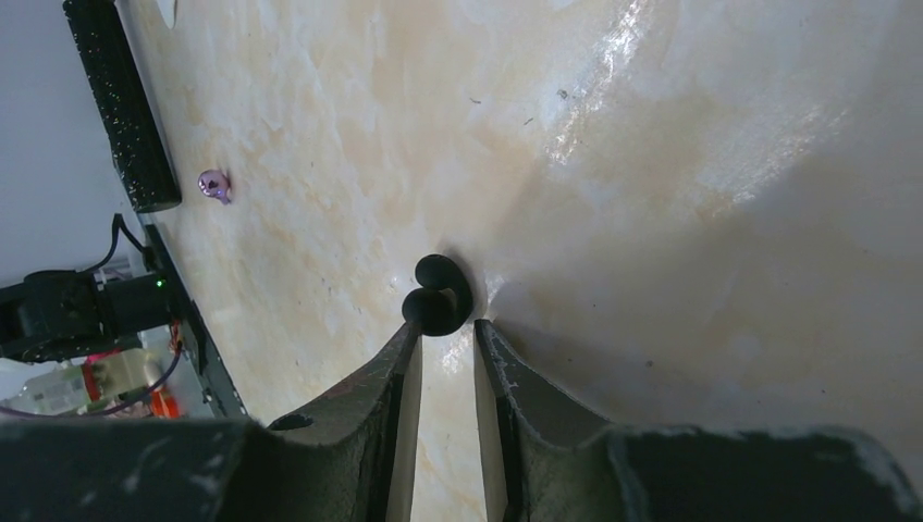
Along the gripper's pointing direction, how far is the fingertip plane from the pale purple earbud at (212, 179)? Answer in a sentence. -> Depth-wise, along the approach, the pale purple earbud at (212, 179) lies in front of the fingers by 165 millimeters.
How far across, left or right, is the pale purple earbud at (212, 179) from the jaws? Answer in a sentence. -> The lateral offset of the pale purple earbud at (212, 179) from the gripper fingertips is 162 millimeters left.
